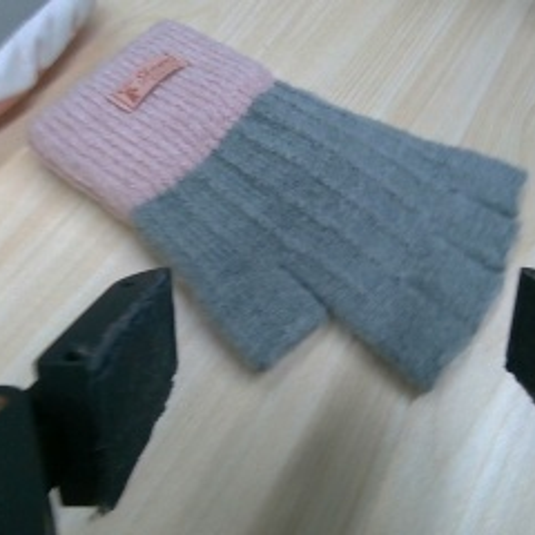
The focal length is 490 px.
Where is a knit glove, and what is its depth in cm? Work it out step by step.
Pixel: (315, 217)
Endpoints: (38, 119), (485, 310)
Span in pixels = sqrt((485 - 38)^2 + (310 - 119)^2) = 486 px
Real span ≈ 16.9 cm
Depth = focal length * real span / span in pixels = 490 * 16.9 / 486 = 17.0 cm
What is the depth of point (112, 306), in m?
0.079
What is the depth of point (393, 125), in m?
0.195
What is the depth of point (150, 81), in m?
0.184
